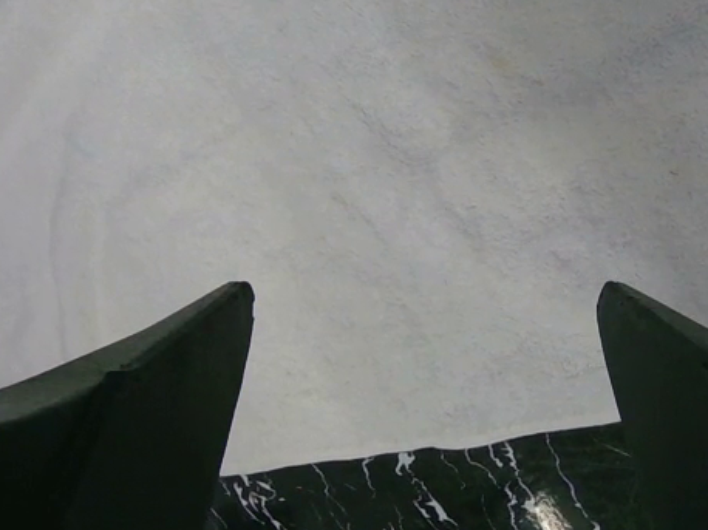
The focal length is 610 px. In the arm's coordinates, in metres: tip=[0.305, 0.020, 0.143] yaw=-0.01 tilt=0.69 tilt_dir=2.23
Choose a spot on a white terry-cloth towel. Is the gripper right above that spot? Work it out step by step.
White terry-cloth towel: at (422, 87)
Where the gripper would land: (565, 168)
Error right in the picture ≈ -0.066 m
Error up in the picture ≈ 0.031 m
Picture right, in the arm's axes = (cos(yaw), sin(yaw)) = (cos(-0.01), sin(-0.01)) = (1.000, -0.010)
Picture up, in the arm's axes = (-sin(yaw), cos(yaw)) = (0.010, 1.000)
Move = error right × picture right + error up × picture up = -0.066 × (1.000, -0.010) + 0.031 × (0.010, 1.000) = (-0.066, 0.032) m
Target = tip + move = (0.305, 0.020) + (-0.066, 0.032) = (0.239, 0.052) m
Length of the move = √((-0.066)² + 0.032²) = 0.073 m
Lined up (within 0.02 m)? 0.073 ≥ 0.02, so no
